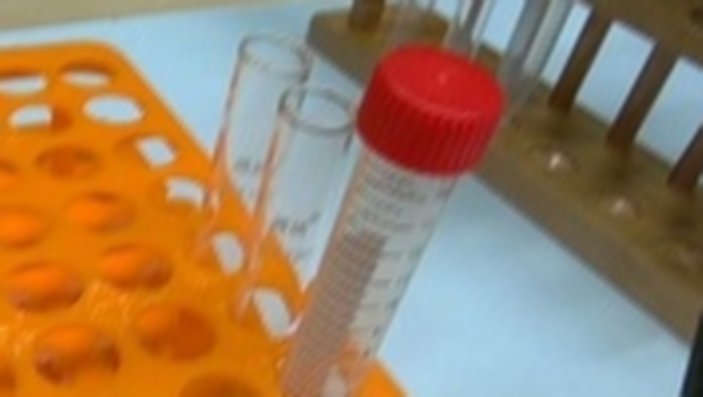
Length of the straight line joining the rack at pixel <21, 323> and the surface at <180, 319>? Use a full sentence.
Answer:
The direct distance between the rack at pixel <21, 323> and the surface at <180, 319> works out to 0.036 meters.
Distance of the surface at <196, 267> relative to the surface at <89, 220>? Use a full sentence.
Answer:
From the surface at <89, 220> to the surface at <196, 267> it is 0.031 meters.
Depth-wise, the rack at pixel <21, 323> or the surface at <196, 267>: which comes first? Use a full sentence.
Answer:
Out of the rack at pixel <21, 323> and the surface at <196, 267>, closest to the camera is the rack at pixel <21, 323>.
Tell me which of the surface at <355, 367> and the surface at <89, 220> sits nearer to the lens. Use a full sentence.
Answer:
Of the surface at <355, 367> and the surface at <89, 220>, the one in front from the camera's view is the surface at <355, 367>.
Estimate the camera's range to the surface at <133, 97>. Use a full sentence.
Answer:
Looking through the camera, the surface at <133, 97> is about 0.258 meters away.
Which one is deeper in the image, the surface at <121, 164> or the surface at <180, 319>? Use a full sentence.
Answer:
Comparing the surface at <121, 164> and the surface at <180, 319>, the more distant object is the surface at <121, 164>.
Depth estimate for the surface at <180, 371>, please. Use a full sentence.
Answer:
From the viewpoint of this photo, the surface at <180, 371> is 0.172 meters away.
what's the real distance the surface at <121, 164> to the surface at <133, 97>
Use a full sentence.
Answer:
As the crow flies, the surface at <121, 164> to the surface at <133, 97> is 0.038 meters.
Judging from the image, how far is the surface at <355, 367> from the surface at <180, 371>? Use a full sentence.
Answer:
The distance from the surface at <355, 367> to the surface at <180, 371> is 0.035 meters.
